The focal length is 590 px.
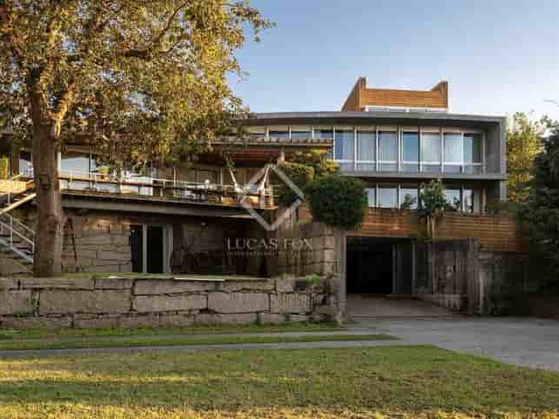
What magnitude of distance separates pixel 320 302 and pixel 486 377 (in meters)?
7.21

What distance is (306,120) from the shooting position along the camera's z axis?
30117mm

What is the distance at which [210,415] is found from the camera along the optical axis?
5304 millimetres

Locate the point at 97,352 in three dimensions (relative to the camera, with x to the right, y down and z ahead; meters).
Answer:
(-2.78, 2.18, 8.94)

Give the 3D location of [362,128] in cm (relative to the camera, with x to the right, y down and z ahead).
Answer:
(434, -425, 3107)

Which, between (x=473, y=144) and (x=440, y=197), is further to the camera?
(x=473, y=144)

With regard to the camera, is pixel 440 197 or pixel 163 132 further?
pixel 440 197

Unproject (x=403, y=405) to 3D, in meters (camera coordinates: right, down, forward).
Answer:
(1.23, 1.94, 5.85)

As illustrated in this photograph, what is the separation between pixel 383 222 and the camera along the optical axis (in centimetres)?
1929

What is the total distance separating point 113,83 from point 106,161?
2190 mm

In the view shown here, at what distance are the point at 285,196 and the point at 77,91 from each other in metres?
8.54

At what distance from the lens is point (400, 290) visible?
22.2 meters

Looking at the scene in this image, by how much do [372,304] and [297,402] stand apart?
13358 mm

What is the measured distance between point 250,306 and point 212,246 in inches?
342

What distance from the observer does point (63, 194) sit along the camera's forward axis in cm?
1840

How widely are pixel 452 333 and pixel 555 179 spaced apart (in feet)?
24.0

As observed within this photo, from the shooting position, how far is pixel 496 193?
31.1 metres

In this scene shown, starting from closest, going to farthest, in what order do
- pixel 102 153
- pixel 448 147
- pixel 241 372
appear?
1. pixel 241 372
2. pixel 102 153
3. pixel 448 147

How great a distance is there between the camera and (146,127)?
13.8m

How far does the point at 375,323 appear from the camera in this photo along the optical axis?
15.3 metres

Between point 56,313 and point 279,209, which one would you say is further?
point 279,209

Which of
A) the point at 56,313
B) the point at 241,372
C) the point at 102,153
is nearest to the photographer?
the point at 241,372

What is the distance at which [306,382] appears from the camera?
6693 millimetres
